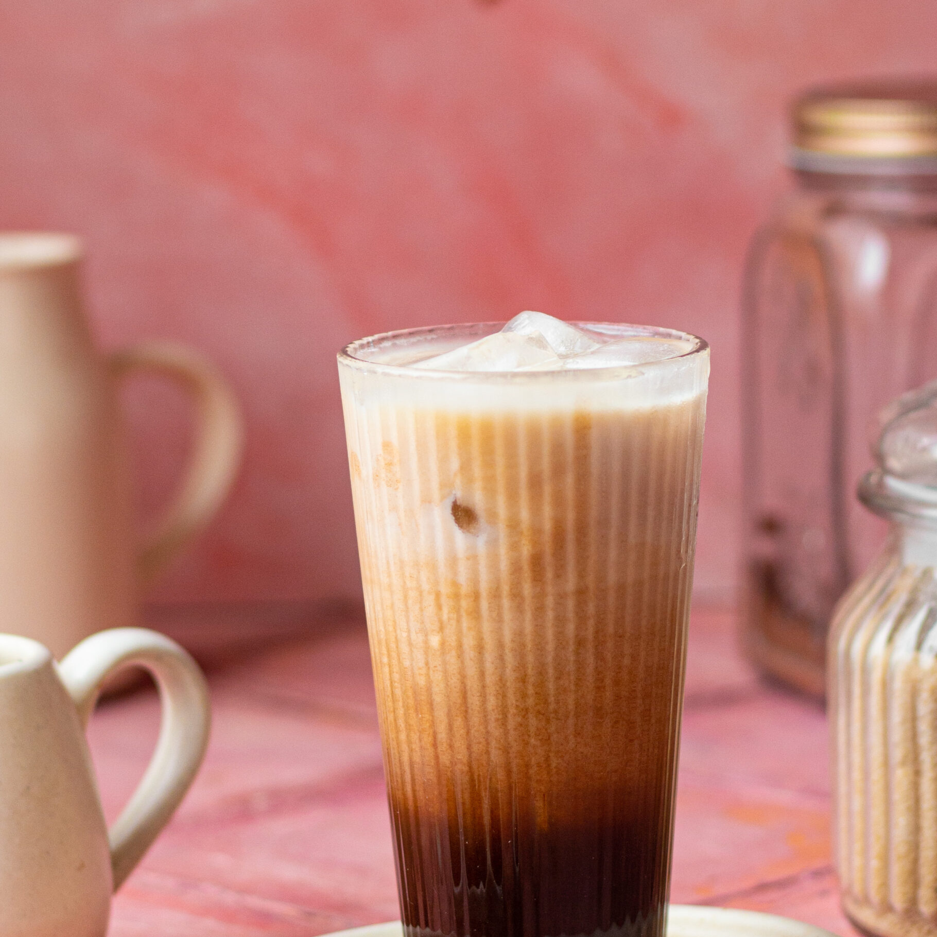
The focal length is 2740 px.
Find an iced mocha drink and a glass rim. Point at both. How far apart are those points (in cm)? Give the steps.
Iced mocha drink: at (530, 664), depth ~ 54.7 cm
Glass rim: at (517, 376), depth ~ 52.7 cm
Offset in the image plane ~ 5.6 cm
Depth offset = 54.7 - 52.7 = 2.0 cm
Total distance = sqrt(offset in the image plane**2 + depth offset**2) = sqrt(5.6**2 + 2.0**2) = 5.9 cm
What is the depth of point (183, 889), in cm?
72.3
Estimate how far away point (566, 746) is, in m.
0.554
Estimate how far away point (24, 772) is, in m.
0.594
